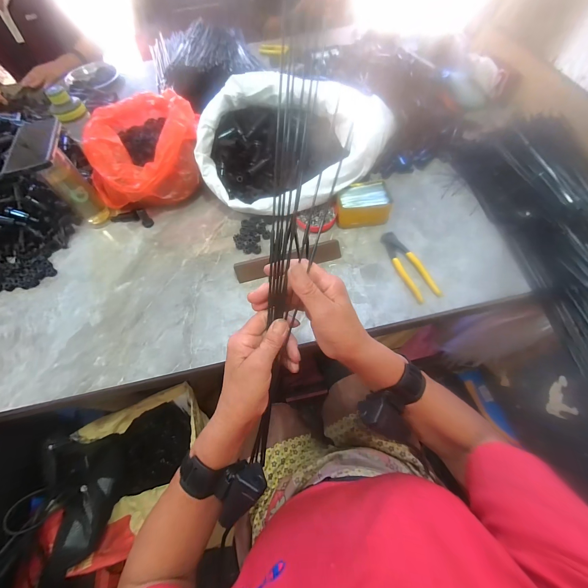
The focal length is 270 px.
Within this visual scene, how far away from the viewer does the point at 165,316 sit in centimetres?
52.8

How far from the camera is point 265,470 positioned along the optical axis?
520 mm

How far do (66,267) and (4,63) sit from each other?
118.5 centimetres

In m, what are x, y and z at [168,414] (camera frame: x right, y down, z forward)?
(-0.324, 0.312, 0.702)

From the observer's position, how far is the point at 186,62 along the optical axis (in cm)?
79.6

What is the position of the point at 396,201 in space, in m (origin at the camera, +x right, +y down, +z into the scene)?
(0.237, -0.214, 0.629)

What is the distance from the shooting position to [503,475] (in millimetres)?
255

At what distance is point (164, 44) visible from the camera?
1099 millimetres

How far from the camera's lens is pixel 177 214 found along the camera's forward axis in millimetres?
660

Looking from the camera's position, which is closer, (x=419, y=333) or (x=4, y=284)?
(x=4, y=284)

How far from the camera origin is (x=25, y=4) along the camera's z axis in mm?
1018

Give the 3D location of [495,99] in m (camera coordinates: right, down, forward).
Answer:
(0.504, -0.487, 0.679)

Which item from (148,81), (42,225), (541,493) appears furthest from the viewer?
(148,81)

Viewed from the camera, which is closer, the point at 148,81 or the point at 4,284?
the point at 4,284

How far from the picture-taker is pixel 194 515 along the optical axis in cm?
29.4

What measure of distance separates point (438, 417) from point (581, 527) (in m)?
0.138

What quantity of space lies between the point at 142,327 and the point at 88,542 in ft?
1.488

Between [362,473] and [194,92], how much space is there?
109.0cm

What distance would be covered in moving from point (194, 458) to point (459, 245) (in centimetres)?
59.1

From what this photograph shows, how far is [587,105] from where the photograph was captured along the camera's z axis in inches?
22.73

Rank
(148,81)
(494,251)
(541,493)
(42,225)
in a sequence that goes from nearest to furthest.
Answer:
(541,493) → (494,251) → (42,225) → (148,81)

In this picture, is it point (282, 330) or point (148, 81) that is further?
point (148, 81)

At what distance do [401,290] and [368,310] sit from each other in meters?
0.077
